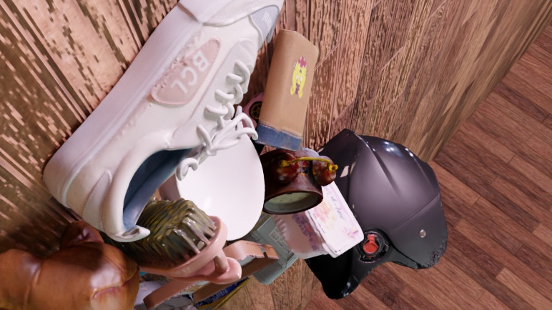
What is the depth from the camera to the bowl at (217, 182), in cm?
62.4
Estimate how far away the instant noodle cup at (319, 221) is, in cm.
88.5
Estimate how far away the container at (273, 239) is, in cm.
99.3
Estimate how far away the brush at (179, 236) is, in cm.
53.7
